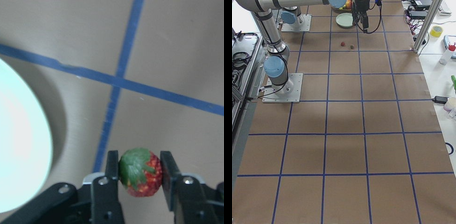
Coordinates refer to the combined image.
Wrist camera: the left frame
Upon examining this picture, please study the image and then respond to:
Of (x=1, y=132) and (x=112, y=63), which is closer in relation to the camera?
(x=112, y=63)

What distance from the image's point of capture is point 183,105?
214 millimetres

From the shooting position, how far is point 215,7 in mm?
183

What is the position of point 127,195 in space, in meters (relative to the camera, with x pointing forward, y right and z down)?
(0.253, 0.018, 0.097)

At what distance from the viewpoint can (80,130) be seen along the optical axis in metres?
0.230

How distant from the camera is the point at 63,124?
0.229 m

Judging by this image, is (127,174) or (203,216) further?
(127,174)

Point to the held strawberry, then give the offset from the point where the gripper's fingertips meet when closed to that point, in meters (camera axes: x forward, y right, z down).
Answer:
[139,172], offset (-0.024, -0.003, 0.000)

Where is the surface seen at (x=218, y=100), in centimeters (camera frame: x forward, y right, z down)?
(20.9, 10.5, -1.1)

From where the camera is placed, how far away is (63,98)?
220mm

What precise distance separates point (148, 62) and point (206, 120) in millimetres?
84

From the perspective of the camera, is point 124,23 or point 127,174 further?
point 124,23

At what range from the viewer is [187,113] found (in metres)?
0.216

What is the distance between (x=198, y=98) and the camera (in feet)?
0.689

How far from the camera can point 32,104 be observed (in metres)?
0.221

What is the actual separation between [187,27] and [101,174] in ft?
0.483

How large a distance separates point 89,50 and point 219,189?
155 mm

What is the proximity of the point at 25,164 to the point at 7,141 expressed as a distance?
0.110ft
